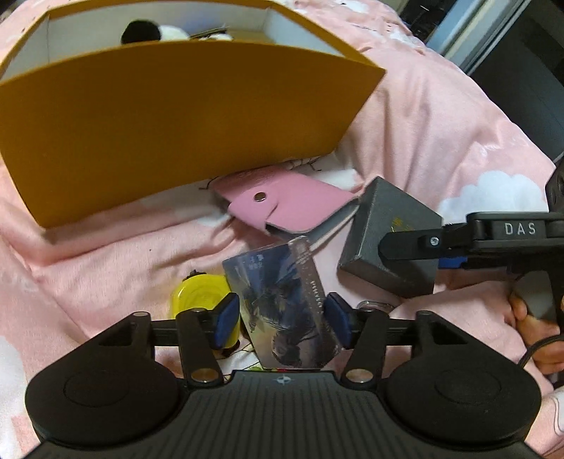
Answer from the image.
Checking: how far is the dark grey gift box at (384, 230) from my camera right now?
18 cm
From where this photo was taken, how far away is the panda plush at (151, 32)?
16 cm
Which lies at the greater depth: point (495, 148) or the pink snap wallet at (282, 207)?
Point (495, 148)
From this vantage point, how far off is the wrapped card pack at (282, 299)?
13 cm
